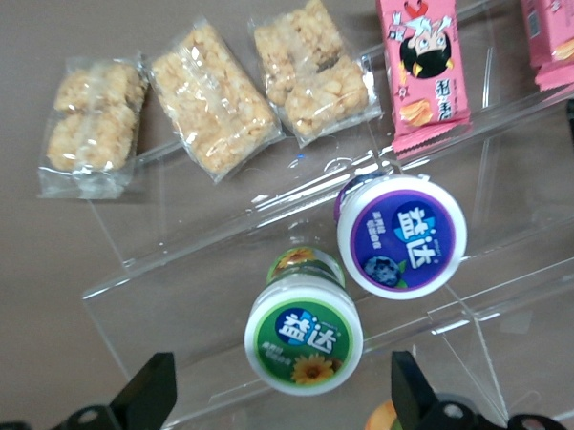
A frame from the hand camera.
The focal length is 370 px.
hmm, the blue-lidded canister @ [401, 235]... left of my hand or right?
Right
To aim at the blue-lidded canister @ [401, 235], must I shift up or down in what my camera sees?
Up
